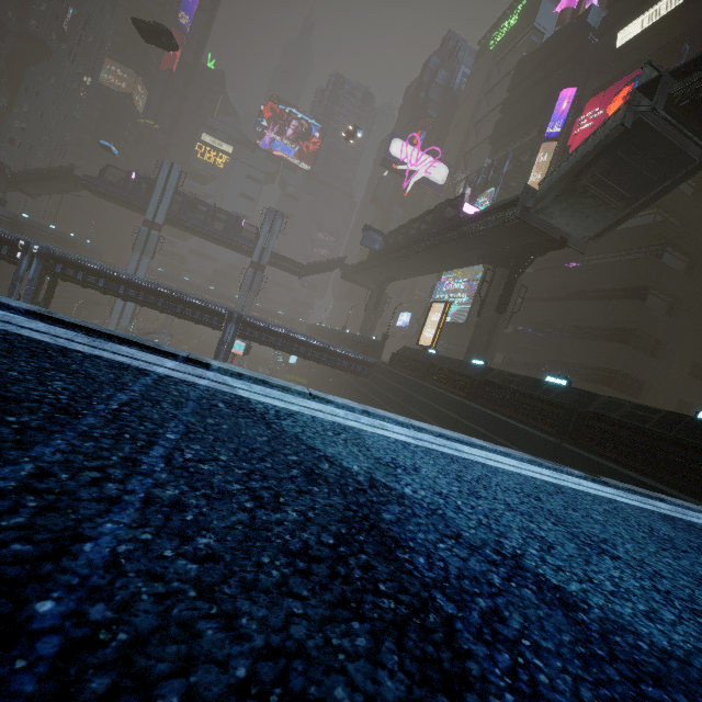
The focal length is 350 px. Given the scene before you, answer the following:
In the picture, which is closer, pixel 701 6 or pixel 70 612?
pixel 70 612

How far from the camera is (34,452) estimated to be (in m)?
1.10

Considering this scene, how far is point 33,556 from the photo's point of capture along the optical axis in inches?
29.5

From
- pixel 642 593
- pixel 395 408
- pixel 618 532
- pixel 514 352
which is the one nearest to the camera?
pixel 642 593

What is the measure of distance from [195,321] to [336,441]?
28.0m

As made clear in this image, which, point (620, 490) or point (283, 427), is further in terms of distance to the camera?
point (620, 490)

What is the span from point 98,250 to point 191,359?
7599cm

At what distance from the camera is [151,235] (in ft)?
151

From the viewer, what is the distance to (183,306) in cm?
2745

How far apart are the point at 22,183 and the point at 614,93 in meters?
63.3

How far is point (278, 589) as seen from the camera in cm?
90

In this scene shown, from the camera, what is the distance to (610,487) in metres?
4.89

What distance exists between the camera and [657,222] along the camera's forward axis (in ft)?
76.1

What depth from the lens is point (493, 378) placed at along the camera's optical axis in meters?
18.0

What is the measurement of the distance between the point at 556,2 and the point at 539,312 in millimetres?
63014

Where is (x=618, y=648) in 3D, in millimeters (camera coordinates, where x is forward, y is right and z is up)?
(1157, 881, -982)

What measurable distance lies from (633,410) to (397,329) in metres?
56.4

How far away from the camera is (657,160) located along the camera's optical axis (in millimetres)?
16953

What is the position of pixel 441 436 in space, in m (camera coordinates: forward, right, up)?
(4.16, 1.07, -1.01)

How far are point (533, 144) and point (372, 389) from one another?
34778 millimetres

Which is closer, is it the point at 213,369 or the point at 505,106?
the point at 213,369

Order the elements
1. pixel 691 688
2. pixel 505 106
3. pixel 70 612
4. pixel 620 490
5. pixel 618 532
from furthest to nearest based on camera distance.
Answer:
pixel 505 106 > pixel 620 490 > pixel 618 532 > pixel 691 688 > pixel 70 612

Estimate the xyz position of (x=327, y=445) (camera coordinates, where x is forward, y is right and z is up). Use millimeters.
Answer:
(2203, -148, -596)
